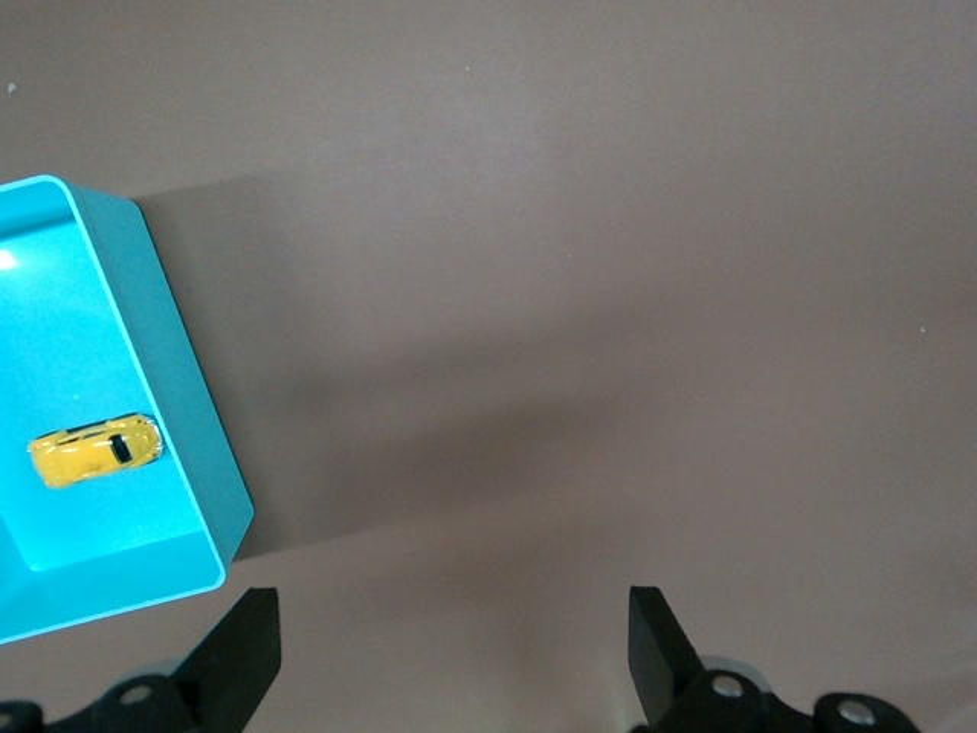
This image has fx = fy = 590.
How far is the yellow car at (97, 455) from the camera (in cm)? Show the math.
Actual size: about 4.4 cm
Edges: (89, 425), (103, 474)
Apparent size = sqrt((103 - 89)^2 + (474 - 425)^2) = 51 px
Distance = focal length * actual size / apparent size = 590 * 4.4 / 51 = 50.9 cm
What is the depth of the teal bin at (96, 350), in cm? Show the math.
Actual size: about 33.1 cm
Edges: (126, 200), (126, 610)
Apparent size = 610 - 200 = 410 px
Distance = focal length * actual size / apparent size = 590 * 33.1 / 410 = 47.6 cm
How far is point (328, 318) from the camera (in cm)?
52.1
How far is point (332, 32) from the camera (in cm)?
46.3
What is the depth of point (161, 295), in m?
0.48
